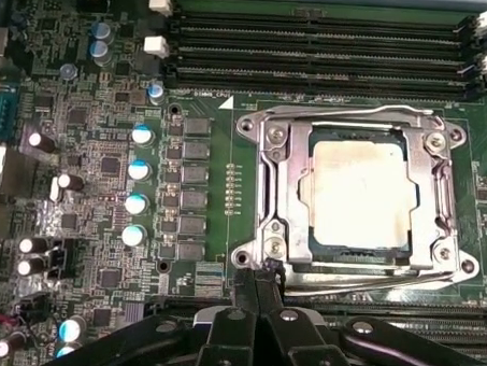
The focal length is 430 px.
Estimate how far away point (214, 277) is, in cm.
17.4
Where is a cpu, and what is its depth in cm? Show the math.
Location: (360, 193)
Opposite edges: (300, 188), (416, 199)
Size in pixels = √((416 − 300)² + (199 − 188)²) = 117 px
Real size ≈ 4.9 cm
Distance = focal length × real size / size in pixels = 430 × 4.9 / 117 = 18.0 cm
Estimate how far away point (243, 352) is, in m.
0.088
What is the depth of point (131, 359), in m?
0.091
